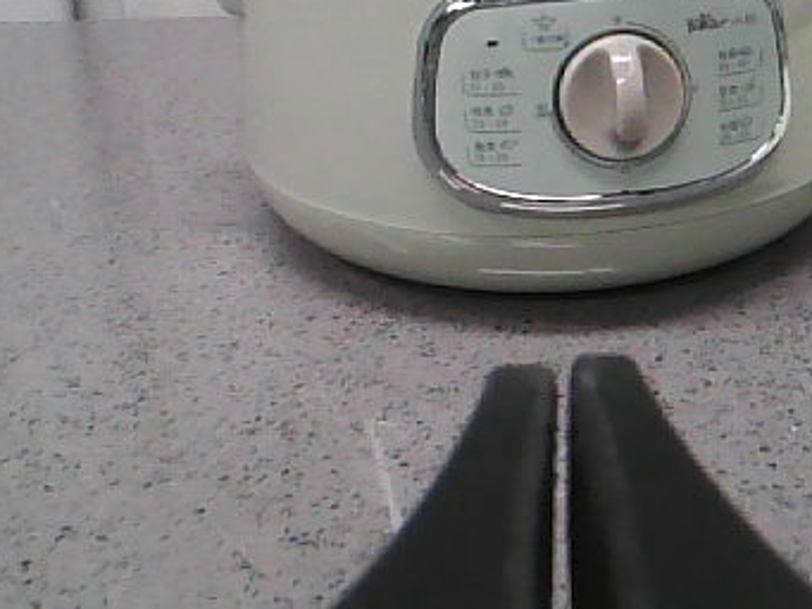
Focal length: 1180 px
Q1. The pot at 558,72: how far in front of the fingers, along the direction the hand points? I need it in inches. No need to be exact. Answer in a sentence.
A1. The fingertips would draw even with the pot at 558,72 after a forward move of 9 inches.

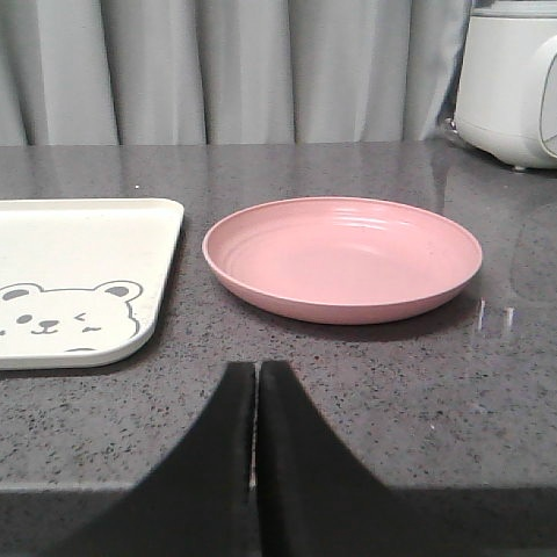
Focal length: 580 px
Q2. The pink plate at 341,255: how far in front of the fingers, along the direction the hand points? I need it in inches. No need to be exact. Answer in a sentence.
A2. The fingertips would draw even with the pink plate at 341,255 after a forward move of 13 inches.

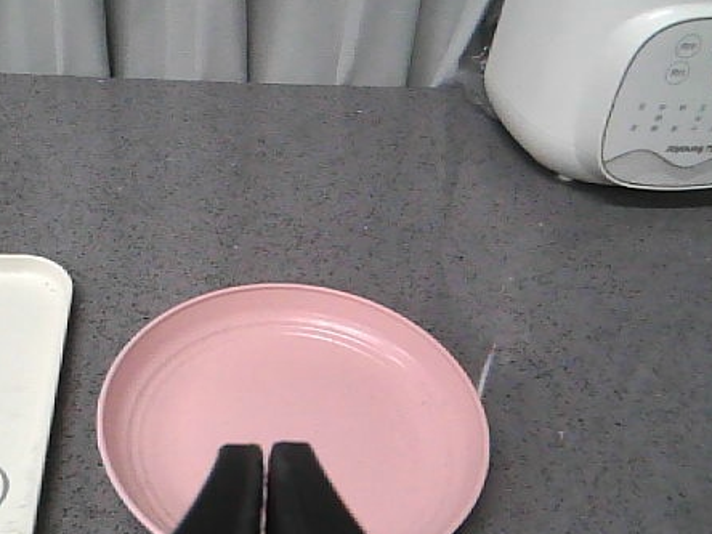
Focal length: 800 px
Q3. The pink plate at 300,377: how far in front of the fingers, along the direction the hand points? I need it in inches. No need to be exact. Answer in a sentence.
A3. The fingertips would draw even with the pink plate at 300,377 after a forward move of 12 inches.

